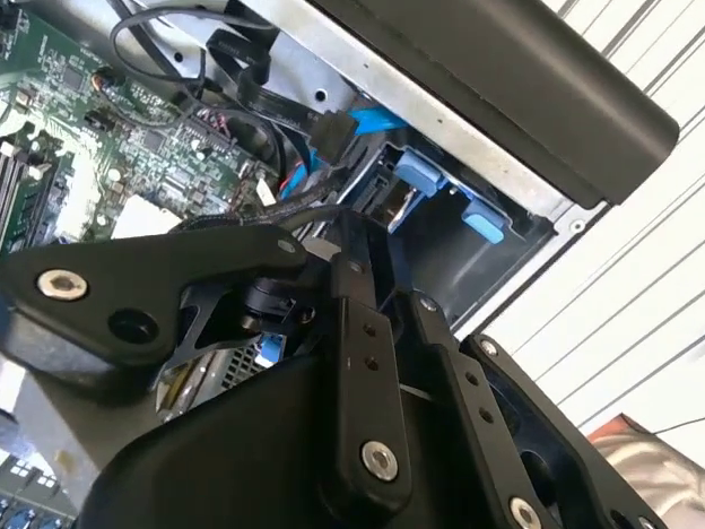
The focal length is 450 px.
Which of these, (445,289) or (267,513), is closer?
(267,513)

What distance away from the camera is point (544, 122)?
0.138m

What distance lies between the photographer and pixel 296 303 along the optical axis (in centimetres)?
11.0

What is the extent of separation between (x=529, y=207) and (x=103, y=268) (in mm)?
130

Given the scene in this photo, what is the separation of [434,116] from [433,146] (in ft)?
0.080

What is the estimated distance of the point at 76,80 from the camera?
284 mm

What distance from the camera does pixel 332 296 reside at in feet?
0.349

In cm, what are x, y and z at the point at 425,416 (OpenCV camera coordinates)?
(1.4, 3.0, 8.9)

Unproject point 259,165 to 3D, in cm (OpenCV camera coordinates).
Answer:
(-6.4, -6.8, 30.5)

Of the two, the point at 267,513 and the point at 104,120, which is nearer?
the point at 267,513

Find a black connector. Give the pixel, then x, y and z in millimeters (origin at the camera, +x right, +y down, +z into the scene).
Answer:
(329, 131), at (-6, -35, 119)

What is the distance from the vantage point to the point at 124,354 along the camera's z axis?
0.065 metres

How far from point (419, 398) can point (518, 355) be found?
0.329 metres

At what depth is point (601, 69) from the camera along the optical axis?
13.6cm

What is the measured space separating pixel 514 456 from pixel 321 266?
2.53 inches

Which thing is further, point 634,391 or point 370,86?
point 634,391

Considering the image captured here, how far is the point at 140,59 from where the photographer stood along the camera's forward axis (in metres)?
0.286

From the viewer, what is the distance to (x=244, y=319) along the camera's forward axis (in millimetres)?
106
